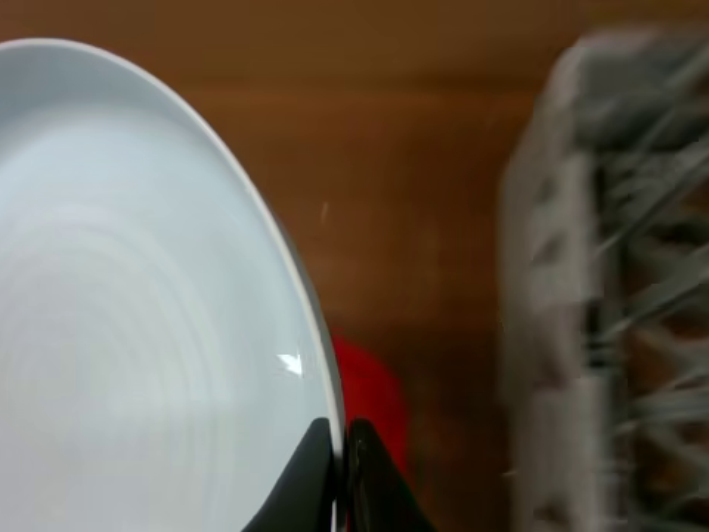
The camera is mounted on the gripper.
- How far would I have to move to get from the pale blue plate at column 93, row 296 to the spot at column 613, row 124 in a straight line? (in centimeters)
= 26.6
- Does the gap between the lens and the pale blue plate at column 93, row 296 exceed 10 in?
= no
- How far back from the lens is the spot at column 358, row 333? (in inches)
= 11.4
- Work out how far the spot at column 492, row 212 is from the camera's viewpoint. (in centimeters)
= 30.7
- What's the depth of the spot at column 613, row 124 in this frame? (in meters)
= 0.261
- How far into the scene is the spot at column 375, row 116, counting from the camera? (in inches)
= 13.4
